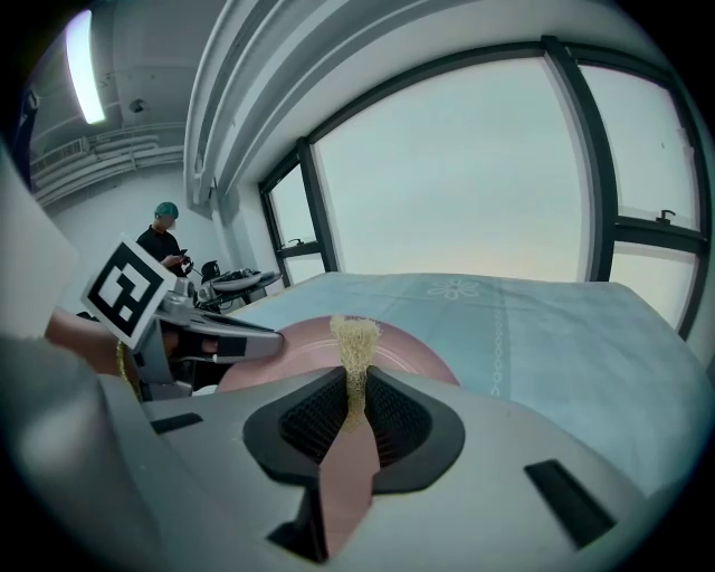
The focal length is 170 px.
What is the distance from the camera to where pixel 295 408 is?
0.06 meters

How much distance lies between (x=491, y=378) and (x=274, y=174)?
6.844 feet

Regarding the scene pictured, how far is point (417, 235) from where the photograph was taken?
3.005 feet

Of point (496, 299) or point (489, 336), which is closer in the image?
point (489, 336)

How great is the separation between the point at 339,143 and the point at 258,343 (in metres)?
1.35

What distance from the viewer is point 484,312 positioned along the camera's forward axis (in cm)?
32.6

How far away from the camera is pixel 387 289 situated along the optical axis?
577mm

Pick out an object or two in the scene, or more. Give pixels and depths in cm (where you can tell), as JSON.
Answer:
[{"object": "yellow sponge", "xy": [355, 337], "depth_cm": 10.7}, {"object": "person", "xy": [169, 240]}]

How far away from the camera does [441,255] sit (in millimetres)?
867

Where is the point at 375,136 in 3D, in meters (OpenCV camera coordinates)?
(0.116, -0.895, 0.825)

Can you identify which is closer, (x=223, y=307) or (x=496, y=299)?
(x=496, y=299)

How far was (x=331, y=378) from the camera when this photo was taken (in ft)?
0.29

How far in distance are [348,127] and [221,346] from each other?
1.36m

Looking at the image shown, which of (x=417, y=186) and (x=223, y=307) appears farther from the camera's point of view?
(x=223, y=307)

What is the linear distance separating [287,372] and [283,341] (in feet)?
0.13

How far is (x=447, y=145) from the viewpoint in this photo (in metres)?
0.63

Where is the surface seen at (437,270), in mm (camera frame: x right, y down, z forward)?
(463, -78, 913)

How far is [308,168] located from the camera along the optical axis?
1.13 meters
